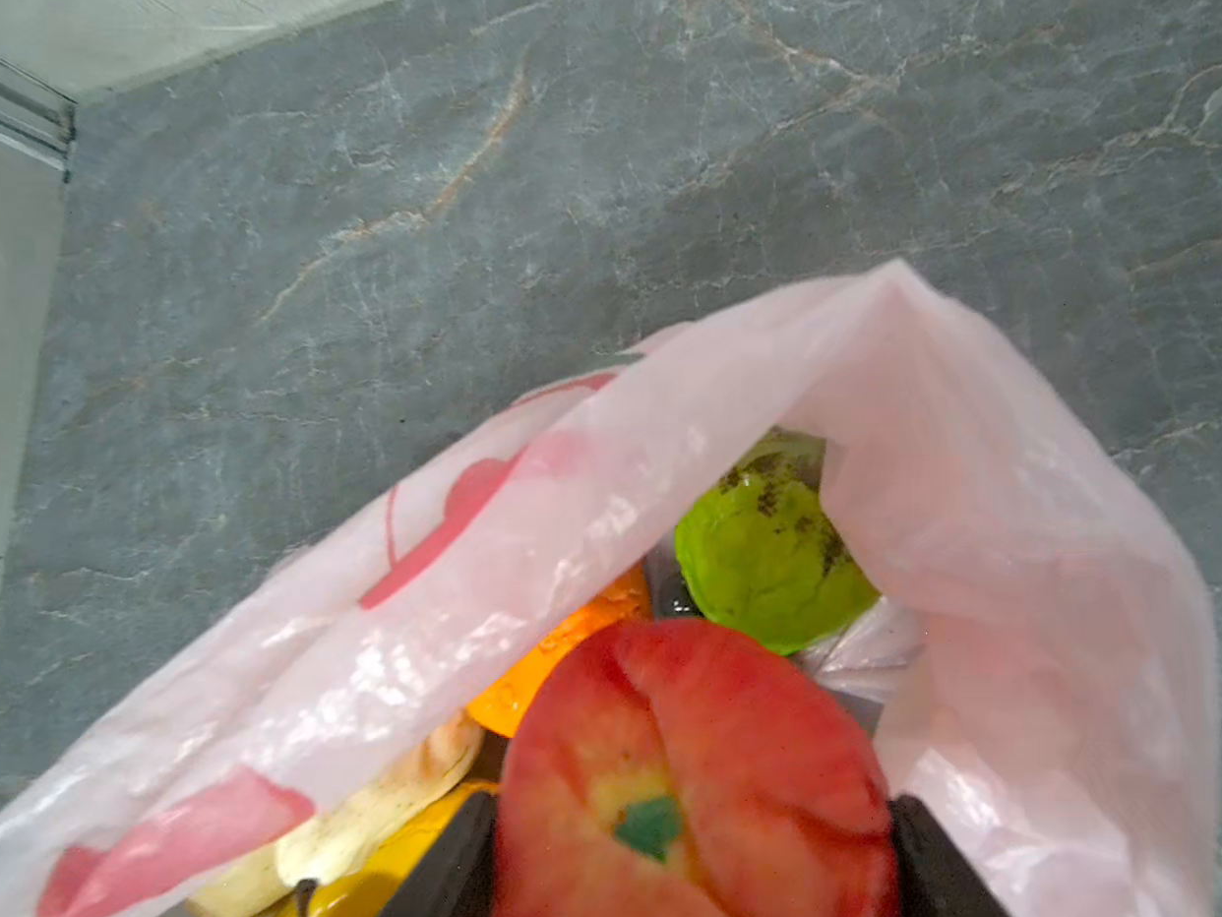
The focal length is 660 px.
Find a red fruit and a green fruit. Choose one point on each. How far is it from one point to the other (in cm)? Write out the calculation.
Red fruit: pixel (678, 748), depth ≈ 8.5 cm
Green fruit: pixel (776, 580), depth ≈ 16.0 cm
Difference across the image ≈ 2.2 cm
Depth difference = 16.0 - 8.5 = 7.5 cm
Total distance = √(difference across the image² + depth difference²) = √(2.2² + 7.5²) = 7.8 cm
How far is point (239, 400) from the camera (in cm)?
33.4
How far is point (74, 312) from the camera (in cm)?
39.6
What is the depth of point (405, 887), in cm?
7.5
